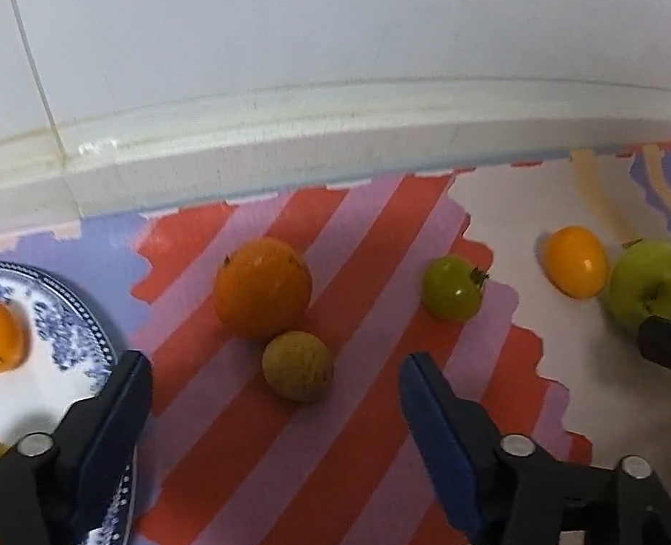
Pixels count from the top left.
How far back from the spot at pixel <352, 429> is the ledge at <281, 128> along the optical axis in centimetres? Digits only.

4.9

Find a brownish round fruit. Give the pixel, then the depth in centimetres.

<296, 366>, 15.4 cm

From this vantage point, how far off is the blue-and-white plate in centimetres? Digits only.

16.1

Could you estimate how far the spot at pixel <414, 464> is from the camera in centimetres? Digits only.

15.0

Let me know the depth of the spot at pixel <634, 395>. Report lengths in centimetres. Digits only.

16.9

